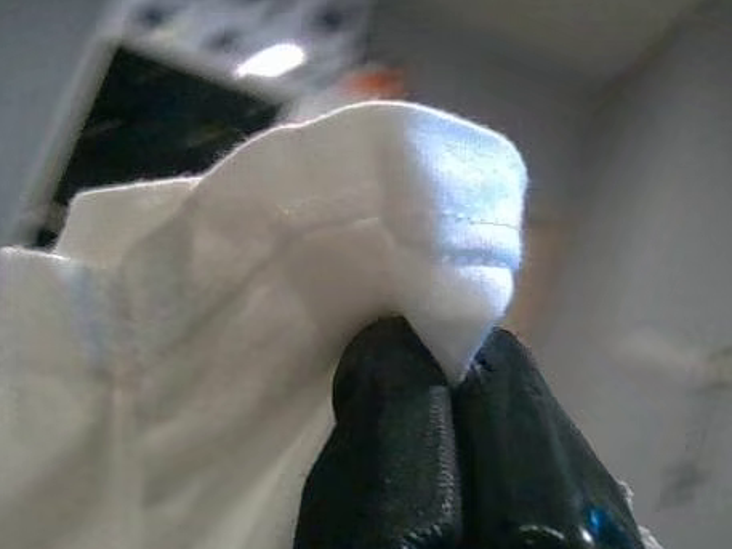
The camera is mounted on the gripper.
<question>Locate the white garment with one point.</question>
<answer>(188, 389)</answer>
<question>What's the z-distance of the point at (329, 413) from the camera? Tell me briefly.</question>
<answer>Looks like 9.1 centimetres.</answer>
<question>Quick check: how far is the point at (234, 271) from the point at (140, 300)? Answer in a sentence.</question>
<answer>They're about 1.9 centimetres apart.</answer>
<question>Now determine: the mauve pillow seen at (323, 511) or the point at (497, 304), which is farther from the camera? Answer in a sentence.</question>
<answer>I don't see any mauve pillow in this image.</answer>
